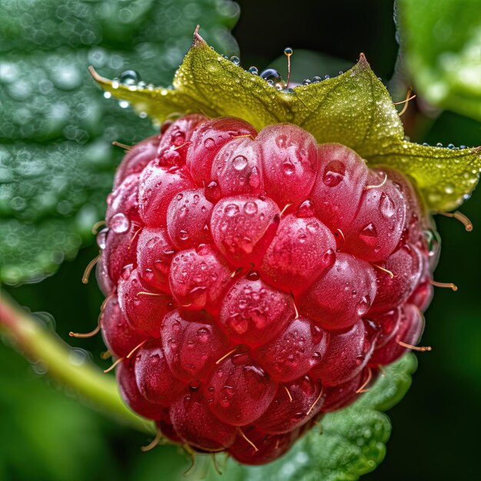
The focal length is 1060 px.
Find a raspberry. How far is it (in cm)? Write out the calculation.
Pixel: (257, 280)
Edge pixels: (121, 391), (392, 170)
Apparent span = sqrt((392 - 121)**2 + (391 - 170)**2) = 350 px
Physical span ~ 2.1 cm
Distance from the camera = focal length * physical span / apparent span = 1060 * 2.1 / 350 = 6.4 cm
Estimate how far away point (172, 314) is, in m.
0.064
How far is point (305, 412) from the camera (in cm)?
6.5
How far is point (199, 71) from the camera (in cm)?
6.5
